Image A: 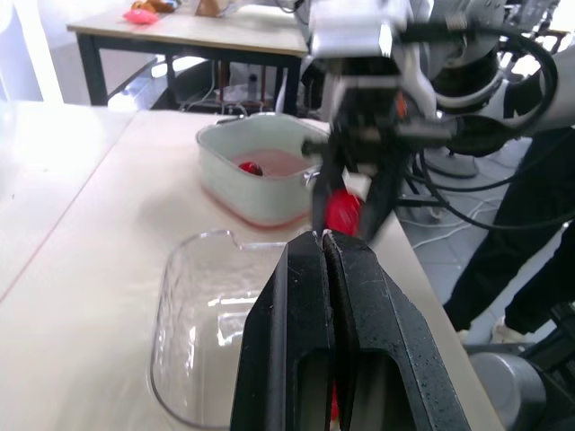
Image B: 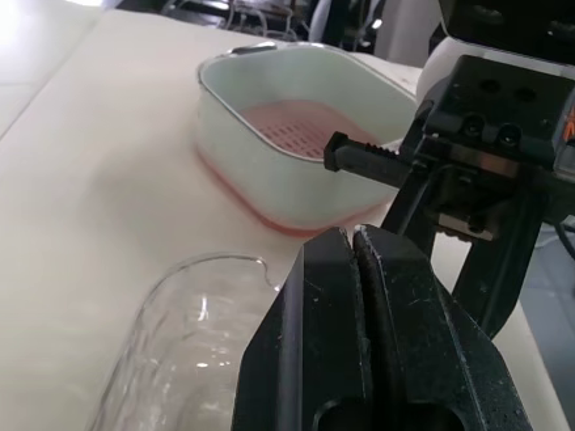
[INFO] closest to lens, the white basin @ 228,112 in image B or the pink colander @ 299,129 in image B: The white basin
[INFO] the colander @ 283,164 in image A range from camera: 0.486 m
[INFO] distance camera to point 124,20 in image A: 1.197 m
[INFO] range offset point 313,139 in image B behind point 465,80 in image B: 0.281 m
